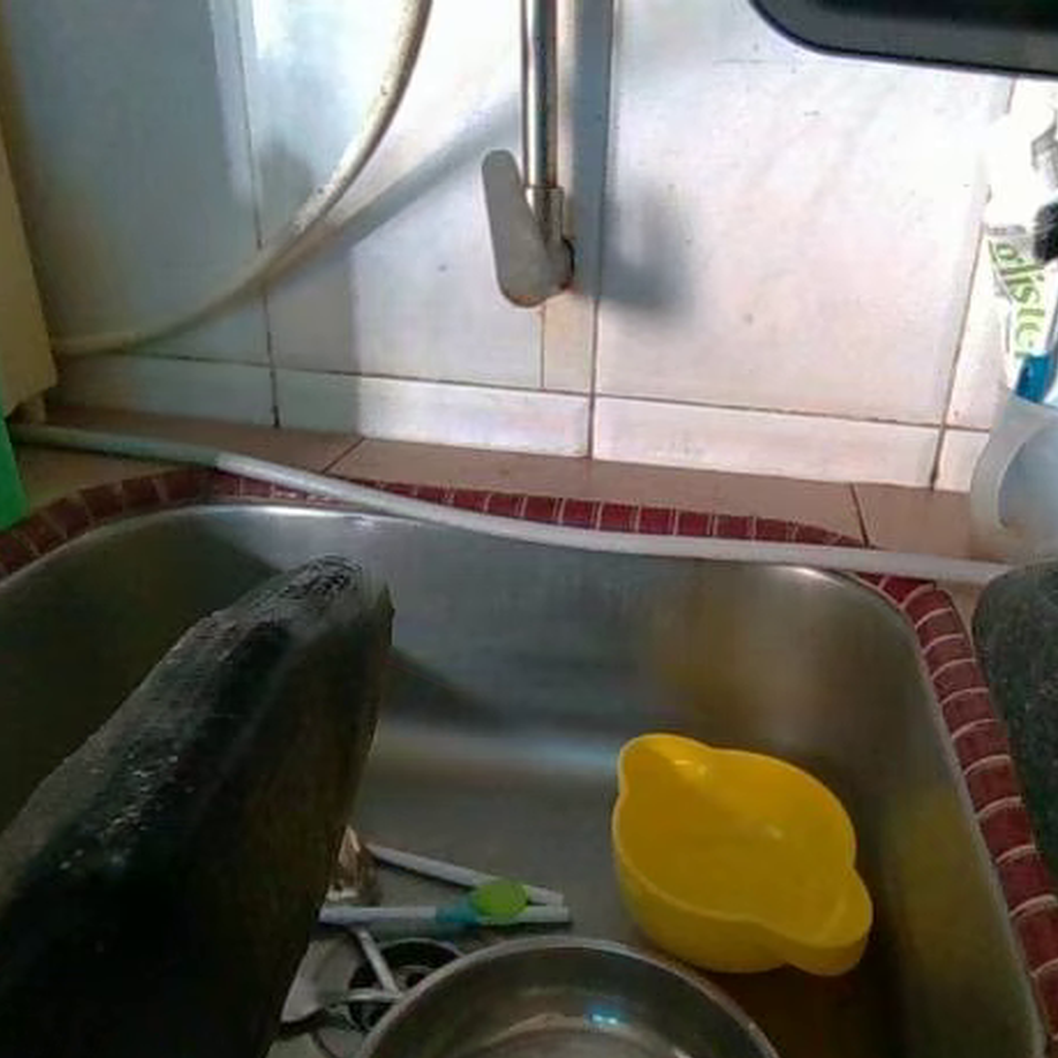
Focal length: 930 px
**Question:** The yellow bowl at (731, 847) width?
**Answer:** Somewhere near 10.2 centimetres.

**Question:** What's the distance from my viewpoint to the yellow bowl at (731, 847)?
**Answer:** Close to 42.4 centimetres.

